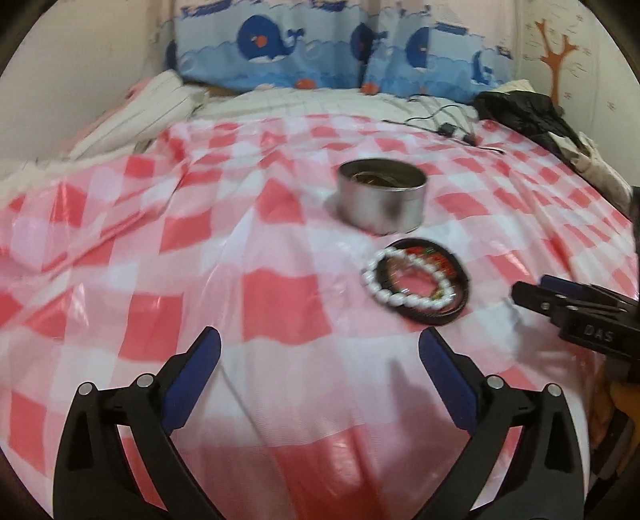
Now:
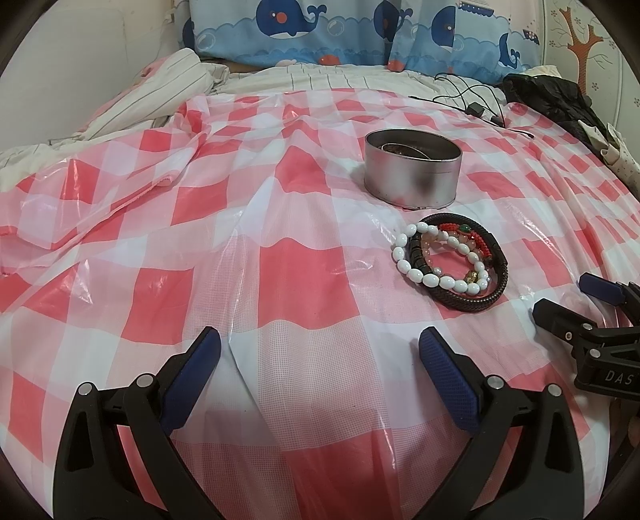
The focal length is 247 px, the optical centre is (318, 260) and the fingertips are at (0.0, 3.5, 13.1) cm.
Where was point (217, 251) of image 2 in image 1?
[204, 277]
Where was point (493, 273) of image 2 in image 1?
[458, 289]
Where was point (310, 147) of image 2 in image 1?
[286, 179]
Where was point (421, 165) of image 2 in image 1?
[389, 193]
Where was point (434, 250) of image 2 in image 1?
[401, 272]
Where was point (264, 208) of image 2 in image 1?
[246, 237]
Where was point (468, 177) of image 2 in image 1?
[435, 200]
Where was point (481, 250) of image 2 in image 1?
[446, 269]
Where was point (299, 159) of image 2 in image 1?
[277, 190]
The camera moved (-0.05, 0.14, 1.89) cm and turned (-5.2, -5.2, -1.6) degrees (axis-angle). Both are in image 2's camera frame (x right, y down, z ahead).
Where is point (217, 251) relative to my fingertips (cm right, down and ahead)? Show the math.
Same point in image 1: (204, 277)
Lens distortion: too large to triangulate
Estimated depth ≈ 13.6 cm
Right of the camera ≈ -5.9 cm
Down from the camera ≈ -0.6 cm
From the fingertips = (right, down, depth) - fingertips = (-5.9, -0.6, 13.6) - (0.0, 3.5, 13.1) = (-5.9, -4.1, 0.5) cm
Would closing now pinch that exact spot? no
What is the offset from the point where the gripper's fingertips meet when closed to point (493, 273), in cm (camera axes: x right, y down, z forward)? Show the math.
Same point in image 1: (458, 289)
Lens distortion: too large to triangulate
Estimated depth ≈ 14.3 cm
Right of the camera ≈ 12.4 cm
Down from the camera ≈ 0.9 cm
From the fingertips = (right, down, depth) - fingertips = (12.4, 0.9, 14.3) - (0.0, 3.5, 13.1) = (12.4, -2.6, 1.2) cm
Would closing now pinch that exact spot? no
